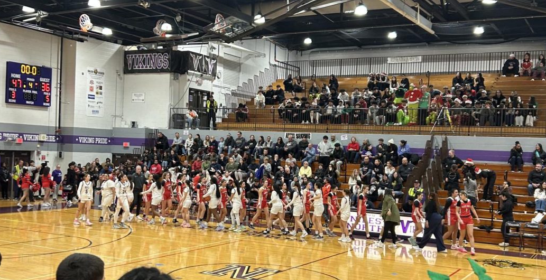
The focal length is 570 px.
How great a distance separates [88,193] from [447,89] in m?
15.8

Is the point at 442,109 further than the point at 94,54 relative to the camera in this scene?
No

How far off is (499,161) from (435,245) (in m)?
6.23

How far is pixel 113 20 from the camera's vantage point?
25.4 metres

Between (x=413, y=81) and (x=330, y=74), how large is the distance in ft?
18.5

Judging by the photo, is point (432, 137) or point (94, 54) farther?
point (94, 54)

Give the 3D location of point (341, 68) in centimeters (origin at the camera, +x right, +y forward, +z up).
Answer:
(406, 3375, 424)

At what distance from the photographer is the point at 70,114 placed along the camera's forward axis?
27.4 m

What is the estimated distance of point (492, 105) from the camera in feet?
74.8

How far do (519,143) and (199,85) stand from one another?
16143 mm

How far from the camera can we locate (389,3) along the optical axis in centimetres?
1571

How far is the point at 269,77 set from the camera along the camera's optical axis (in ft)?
110

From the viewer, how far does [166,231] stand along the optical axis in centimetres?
1727

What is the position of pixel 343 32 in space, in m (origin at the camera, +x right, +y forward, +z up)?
(3.68, 29.87, 5.63)

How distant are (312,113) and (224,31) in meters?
5.88

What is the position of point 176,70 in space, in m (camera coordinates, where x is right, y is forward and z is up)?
(-4.90, 28.70, 3.52)

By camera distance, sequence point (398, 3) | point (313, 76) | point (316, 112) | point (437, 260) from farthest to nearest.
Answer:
1. point (313, 76)
2. point (316, 112)
3. point (398, 3)
4. point (437, 260)

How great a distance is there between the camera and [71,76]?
27.3 metres

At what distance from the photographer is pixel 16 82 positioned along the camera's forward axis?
25.1m

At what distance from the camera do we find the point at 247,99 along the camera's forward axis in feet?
106

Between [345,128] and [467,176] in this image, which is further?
[345,128]

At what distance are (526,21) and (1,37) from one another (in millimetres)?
23104

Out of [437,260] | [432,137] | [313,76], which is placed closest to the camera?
[437,260]
